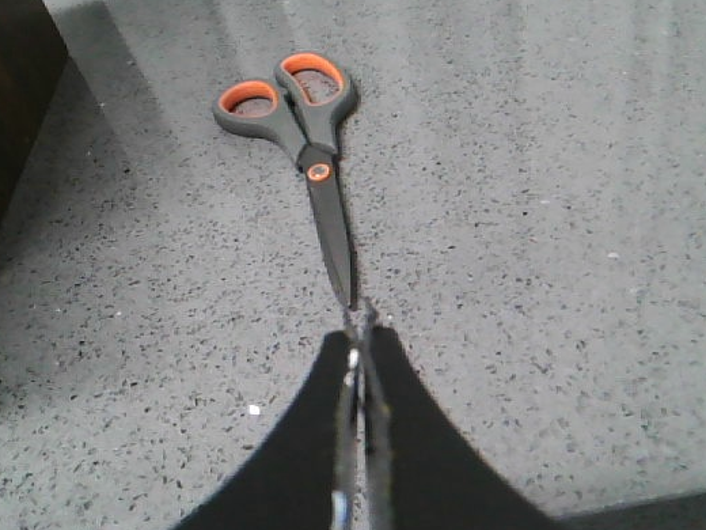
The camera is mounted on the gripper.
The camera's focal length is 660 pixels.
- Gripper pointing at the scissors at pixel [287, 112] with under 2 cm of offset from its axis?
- nope
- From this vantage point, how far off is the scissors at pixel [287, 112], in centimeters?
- approx. 35.4 cm
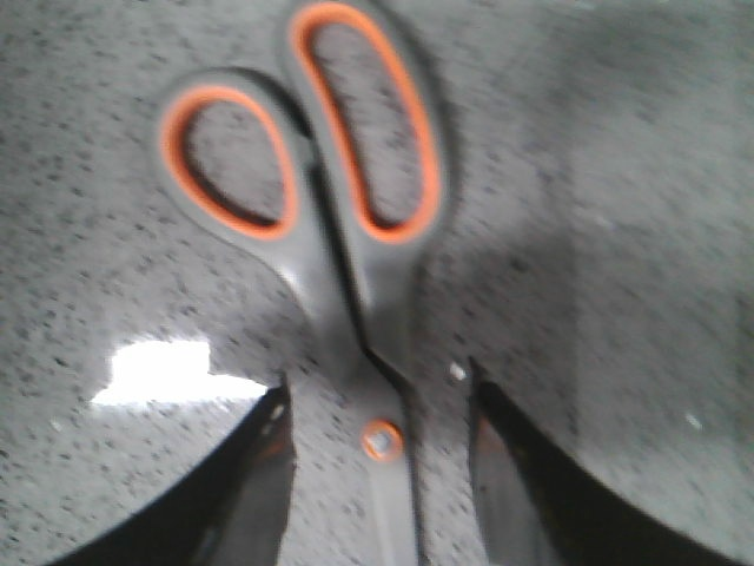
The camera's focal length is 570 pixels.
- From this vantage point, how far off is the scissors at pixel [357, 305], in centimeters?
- approx. 15.6 cm
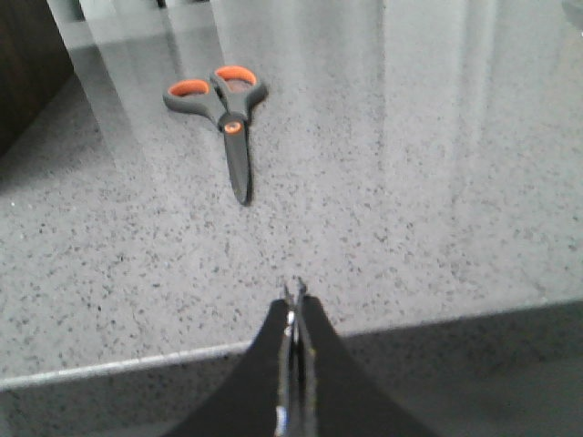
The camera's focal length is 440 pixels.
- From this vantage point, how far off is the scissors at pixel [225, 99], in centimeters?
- approx. 34.0 cm
